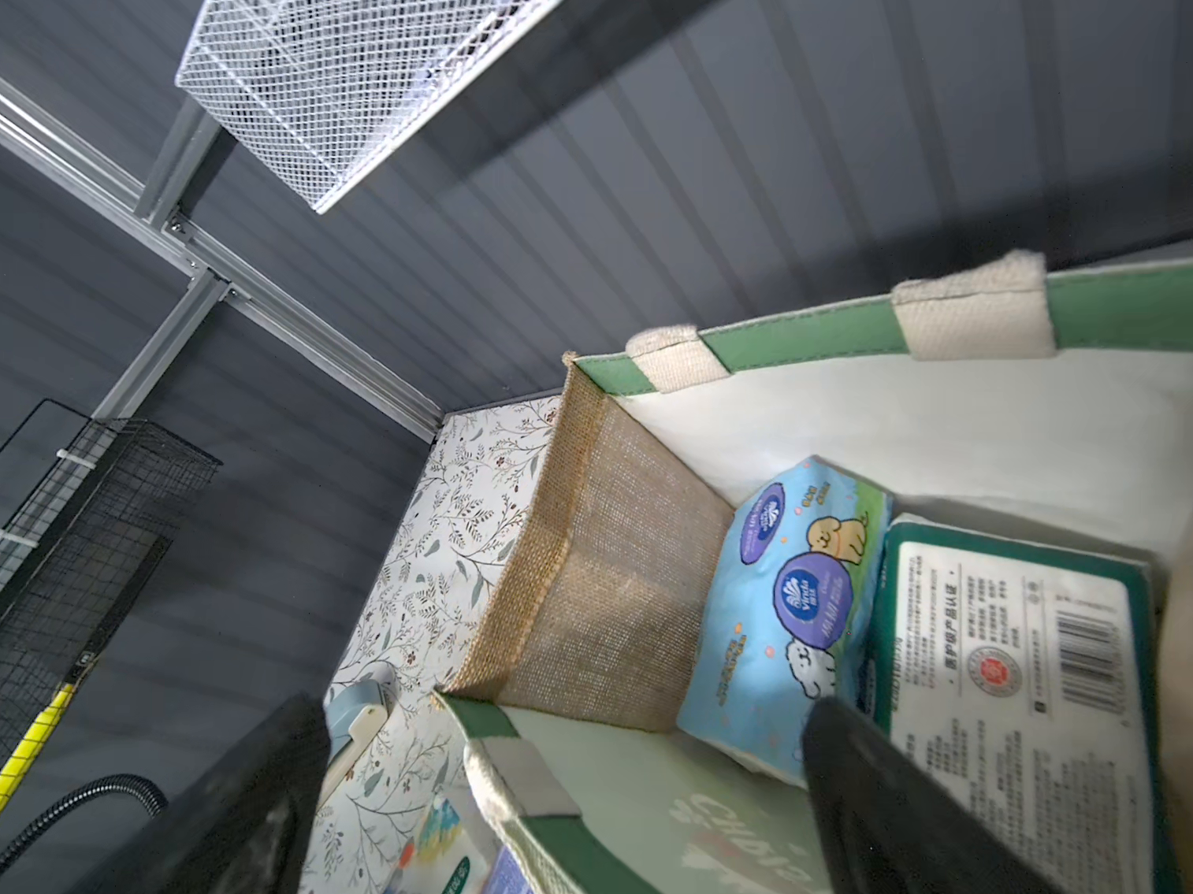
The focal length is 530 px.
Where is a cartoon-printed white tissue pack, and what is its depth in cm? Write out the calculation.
Location: (800, 556)
Edges: (708, 597), (865, 635)
Apparent size = √((865 - 708)² + (635 - 597)²) = 162 px
Physical size ≈ 7.8 cm
Depth = focal length · physical size / apparent size = 530 · 7.8 / 162 = 25.5 cm
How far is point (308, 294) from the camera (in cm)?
73.9
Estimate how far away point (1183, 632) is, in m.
0.176
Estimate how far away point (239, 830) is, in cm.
7.2
